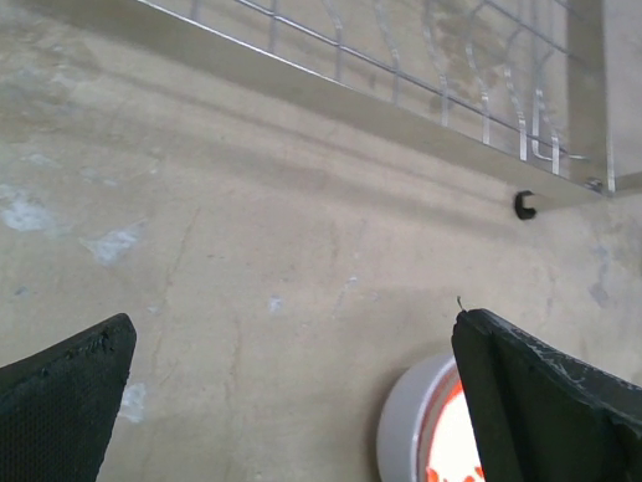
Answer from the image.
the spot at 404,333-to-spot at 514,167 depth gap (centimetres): 5.5
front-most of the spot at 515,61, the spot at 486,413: spot at 486,413
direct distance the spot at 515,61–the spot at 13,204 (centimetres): 38.8
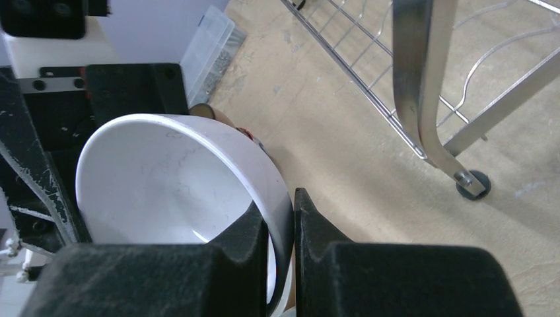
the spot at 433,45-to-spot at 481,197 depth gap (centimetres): 13.4
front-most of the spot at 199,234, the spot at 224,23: spot at 199,234
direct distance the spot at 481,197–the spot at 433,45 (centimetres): 18.4
